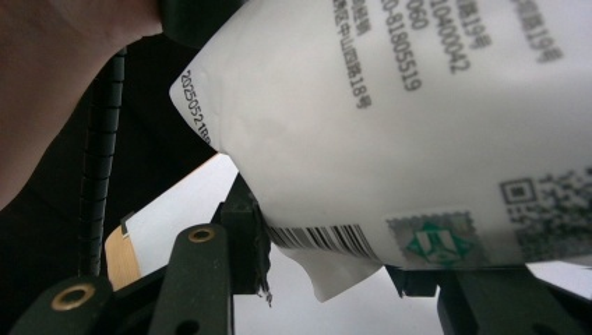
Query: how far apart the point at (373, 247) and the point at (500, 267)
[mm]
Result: 24
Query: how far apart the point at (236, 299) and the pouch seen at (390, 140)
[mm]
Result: 187
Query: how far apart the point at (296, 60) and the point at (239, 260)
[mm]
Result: 50
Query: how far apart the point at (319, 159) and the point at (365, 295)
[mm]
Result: 135
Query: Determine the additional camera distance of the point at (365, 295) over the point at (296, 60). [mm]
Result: 109
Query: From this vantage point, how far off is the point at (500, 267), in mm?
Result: 59
